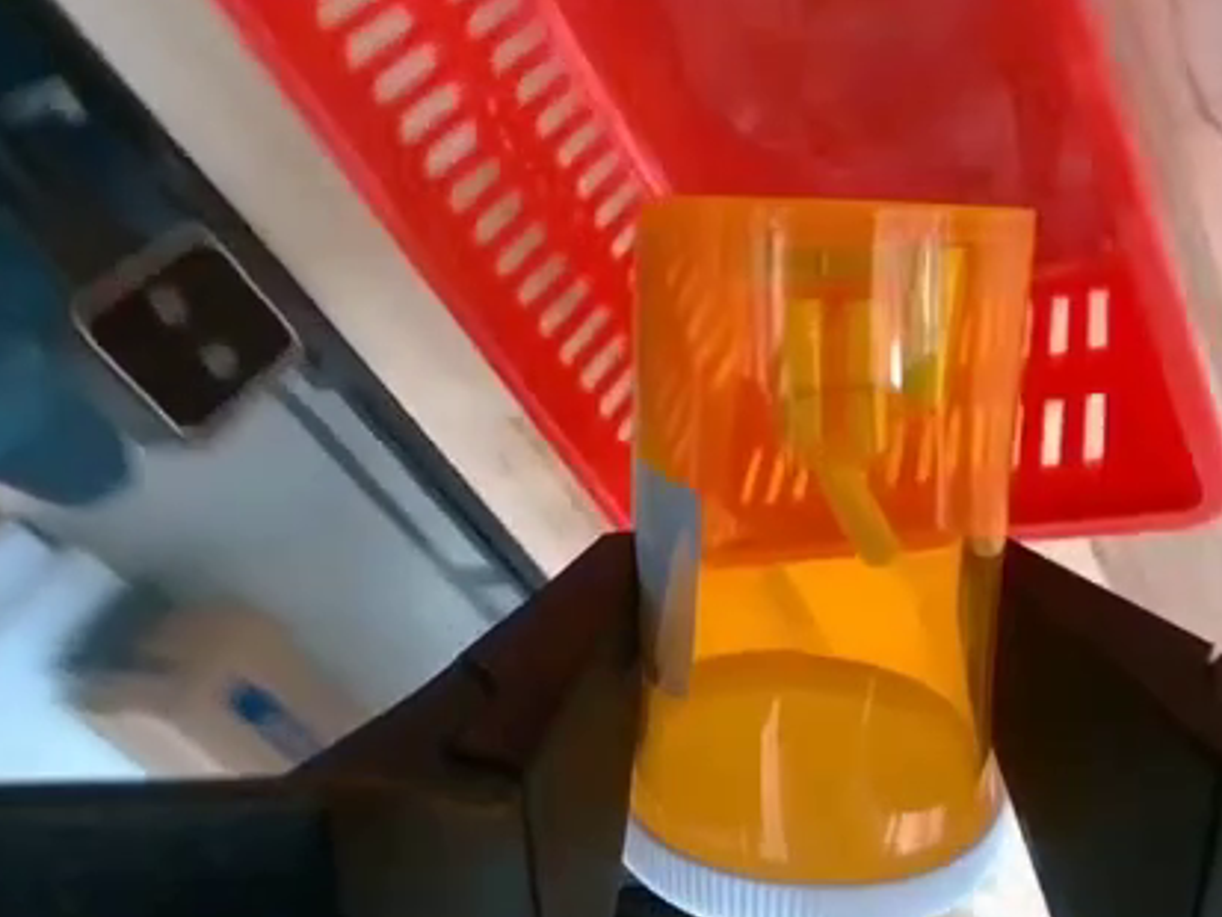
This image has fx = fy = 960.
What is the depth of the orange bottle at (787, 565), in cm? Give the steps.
True span ≈ 3.3 cm
Endpoints: (641, 563), (996, 568)
Span in the image = sqrt((996 - 641)^2 + (568 - 563)^2) = 355 px
Distance from the camera = focal length * true span / span in the image = 960 * 3.3 / 355 = 8.9 cm
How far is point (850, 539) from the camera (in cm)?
8.5
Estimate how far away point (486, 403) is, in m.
0.28
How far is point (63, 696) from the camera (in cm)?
177.6
